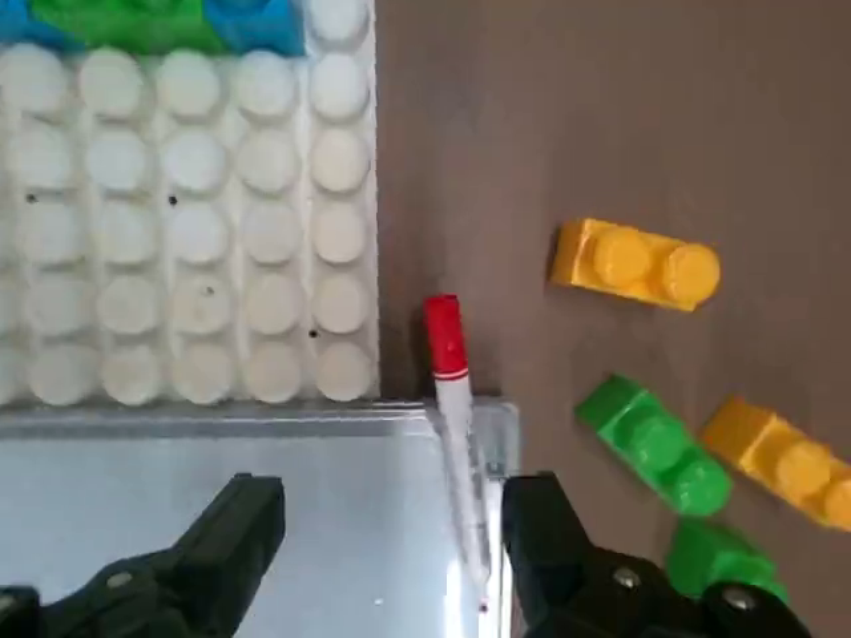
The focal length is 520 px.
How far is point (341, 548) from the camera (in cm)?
25.6
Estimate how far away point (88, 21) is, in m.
0.197
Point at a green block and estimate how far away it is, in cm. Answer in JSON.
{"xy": [652, 439], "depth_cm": 22.8}
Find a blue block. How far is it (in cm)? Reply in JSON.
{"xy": [249, 25], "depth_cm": 19.8}
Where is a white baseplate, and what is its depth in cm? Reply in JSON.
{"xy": [190, 251], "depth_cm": 22.3}
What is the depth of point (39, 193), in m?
0.220
